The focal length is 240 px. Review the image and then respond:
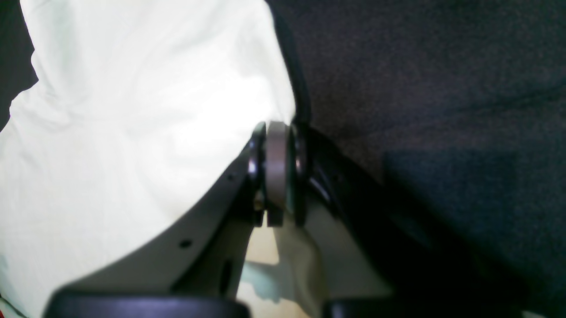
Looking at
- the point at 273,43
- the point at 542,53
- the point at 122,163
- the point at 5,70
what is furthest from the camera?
the point at 5,70

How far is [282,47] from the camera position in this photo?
113 mm

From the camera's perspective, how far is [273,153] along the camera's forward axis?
0.300ft

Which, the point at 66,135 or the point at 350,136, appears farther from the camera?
the point at 66,135

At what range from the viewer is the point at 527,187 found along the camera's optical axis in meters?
0.082

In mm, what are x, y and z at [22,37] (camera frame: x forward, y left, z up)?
(214, 236, 110)

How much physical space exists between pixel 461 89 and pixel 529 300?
79 mm

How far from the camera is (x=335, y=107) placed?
107 millimetres

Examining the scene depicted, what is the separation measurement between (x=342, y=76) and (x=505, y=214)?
0.080 m

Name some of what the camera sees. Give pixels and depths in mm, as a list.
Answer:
- T-shirt [132, 132]: 162 mm

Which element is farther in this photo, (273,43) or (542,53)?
(273,43)

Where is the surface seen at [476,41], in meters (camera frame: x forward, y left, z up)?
(0.085, -0.068, 0.042)

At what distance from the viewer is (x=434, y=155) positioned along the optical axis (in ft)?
0.305

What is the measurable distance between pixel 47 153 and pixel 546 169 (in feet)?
1.020

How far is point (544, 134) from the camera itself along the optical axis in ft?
0.260

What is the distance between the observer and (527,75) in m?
0.080

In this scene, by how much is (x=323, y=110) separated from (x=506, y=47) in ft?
0.218

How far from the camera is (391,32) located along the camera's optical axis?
0.312 ft
